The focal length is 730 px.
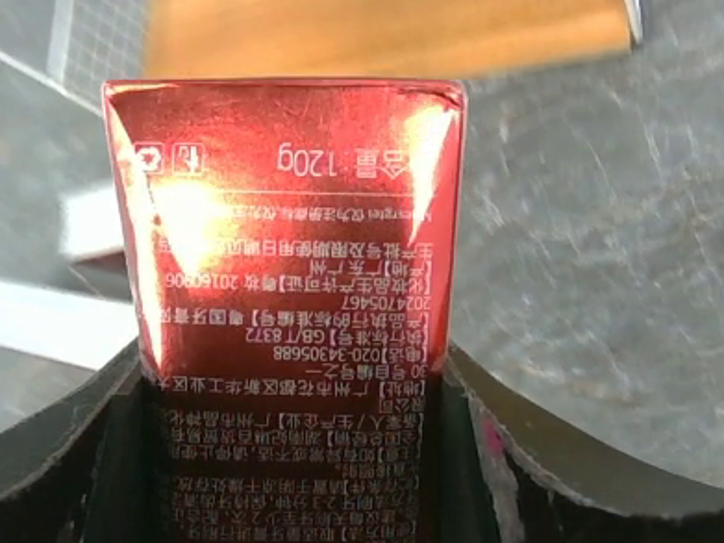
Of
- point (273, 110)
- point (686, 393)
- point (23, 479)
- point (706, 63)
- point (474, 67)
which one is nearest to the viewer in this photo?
point (23, 479)

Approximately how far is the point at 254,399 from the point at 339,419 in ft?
0.044

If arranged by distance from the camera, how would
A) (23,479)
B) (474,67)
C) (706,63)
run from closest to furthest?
1. (23,479)
2. (706,63)
3. (474,67)

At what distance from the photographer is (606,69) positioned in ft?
1.168

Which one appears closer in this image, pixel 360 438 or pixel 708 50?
pixel 360 438

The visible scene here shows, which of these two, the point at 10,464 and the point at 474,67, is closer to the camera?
the point at 10,464

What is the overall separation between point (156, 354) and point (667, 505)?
0.244ft

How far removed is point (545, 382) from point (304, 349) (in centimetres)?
25.1

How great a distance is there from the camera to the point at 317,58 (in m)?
0.409

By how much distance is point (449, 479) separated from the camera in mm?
109

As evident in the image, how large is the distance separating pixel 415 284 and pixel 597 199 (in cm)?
25.9

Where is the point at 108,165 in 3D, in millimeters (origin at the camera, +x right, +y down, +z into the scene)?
(-172, -72, 476)

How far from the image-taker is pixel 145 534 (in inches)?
4.33

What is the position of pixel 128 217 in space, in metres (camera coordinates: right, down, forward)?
(-0.036, -0.008, 0.108)

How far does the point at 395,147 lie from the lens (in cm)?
10.8

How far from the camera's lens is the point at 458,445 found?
103 mm

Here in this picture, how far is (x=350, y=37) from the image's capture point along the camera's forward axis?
0.403 meters

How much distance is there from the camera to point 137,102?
10.5 cm

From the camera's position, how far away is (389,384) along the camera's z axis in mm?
113

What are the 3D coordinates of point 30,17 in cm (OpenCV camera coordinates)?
(-26.0, -19.9, 53.9)

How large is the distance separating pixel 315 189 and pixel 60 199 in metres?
0.433

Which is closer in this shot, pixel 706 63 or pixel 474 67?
pixel 706 63

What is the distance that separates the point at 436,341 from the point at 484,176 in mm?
268
